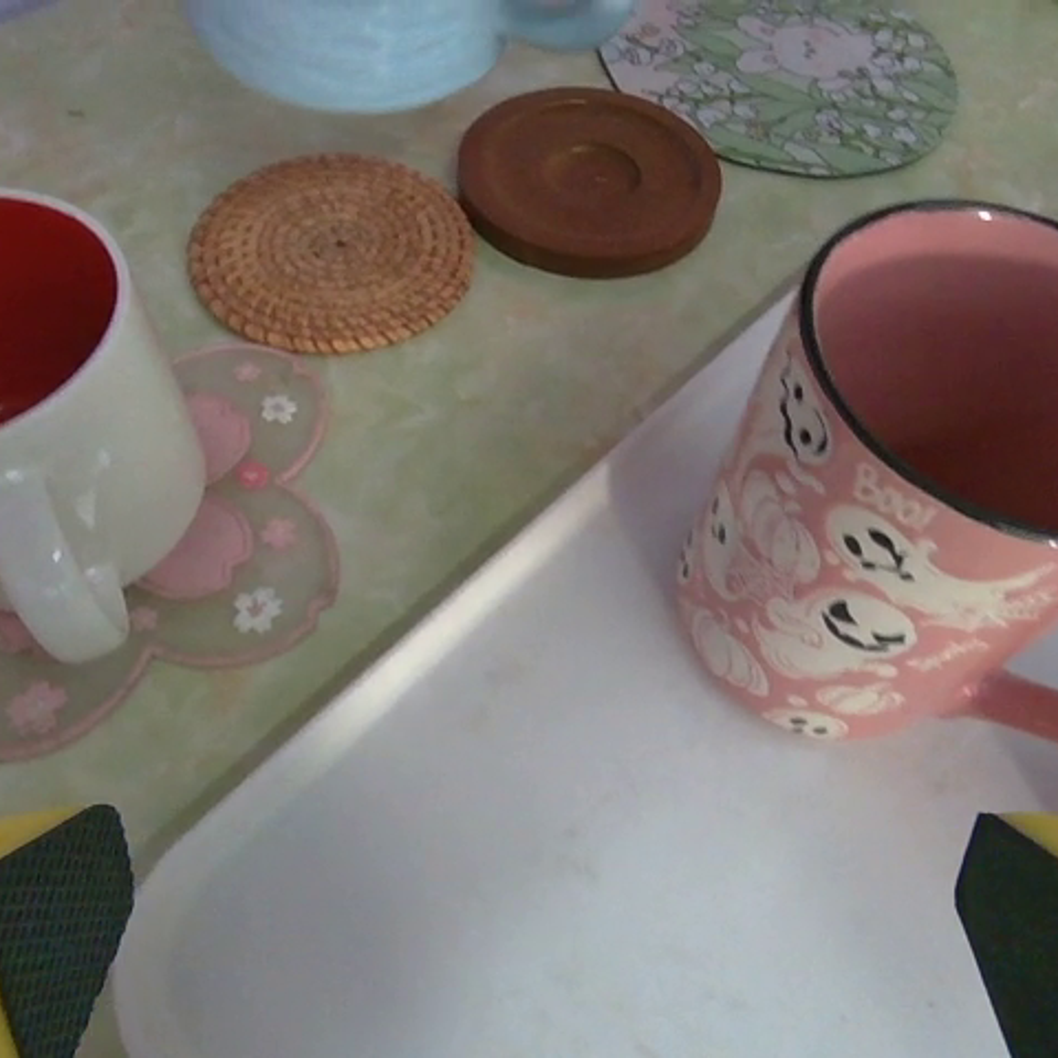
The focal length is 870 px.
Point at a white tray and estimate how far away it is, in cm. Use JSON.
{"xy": [527, 847], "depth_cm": 22.5}
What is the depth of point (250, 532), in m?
0.27
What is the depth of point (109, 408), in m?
0.20
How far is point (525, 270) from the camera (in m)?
0.34
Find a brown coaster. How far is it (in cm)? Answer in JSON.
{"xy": [327, 252], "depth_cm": 32.6}
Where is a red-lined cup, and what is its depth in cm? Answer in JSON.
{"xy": [9, 428], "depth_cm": 18.2}
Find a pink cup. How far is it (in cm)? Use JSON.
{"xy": [984, 446], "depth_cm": 22.3}
